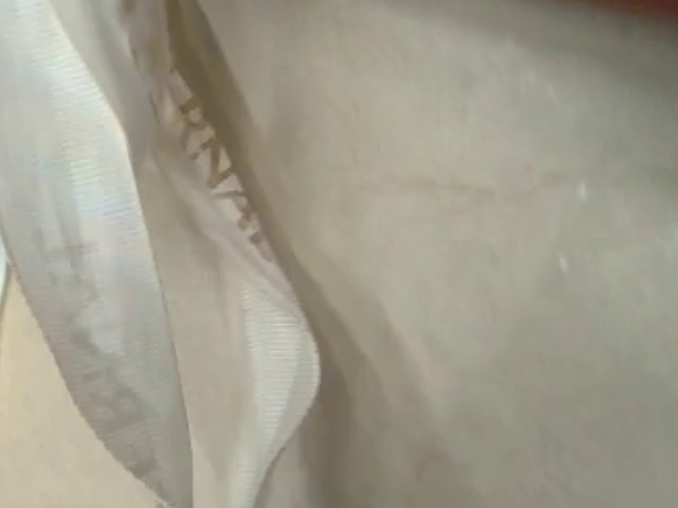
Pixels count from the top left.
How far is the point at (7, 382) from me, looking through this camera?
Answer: Roughly 21.2cm.
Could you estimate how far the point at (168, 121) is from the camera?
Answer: The depth is 17.1cm.
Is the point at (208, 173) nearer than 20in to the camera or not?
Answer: Yes
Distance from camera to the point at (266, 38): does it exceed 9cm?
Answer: Yes
